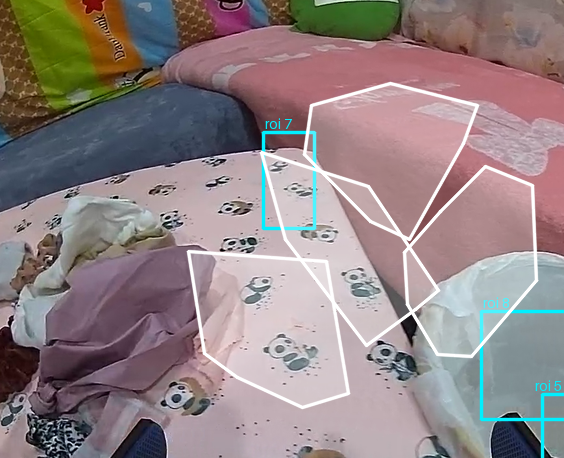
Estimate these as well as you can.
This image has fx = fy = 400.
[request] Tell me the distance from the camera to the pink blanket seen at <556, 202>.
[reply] 13.5 inches
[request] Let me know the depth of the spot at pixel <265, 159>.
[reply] 20.9 inches
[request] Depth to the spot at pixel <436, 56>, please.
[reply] 35.7 inches
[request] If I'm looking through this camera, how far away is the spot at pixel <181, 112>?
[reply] 31.8 inches
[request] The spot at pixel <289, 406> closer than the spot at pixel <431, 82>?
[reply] yes
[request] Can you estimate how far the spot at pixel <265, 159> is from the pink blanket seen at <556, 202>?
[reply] 14.0 inches
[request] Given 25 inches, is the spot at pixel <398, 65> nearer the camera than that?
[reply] no
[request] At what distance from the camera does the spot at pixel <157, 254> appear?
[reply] 9.1 inches
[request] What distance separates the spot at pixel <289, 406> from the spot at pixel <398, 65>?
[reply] 30.6 inches
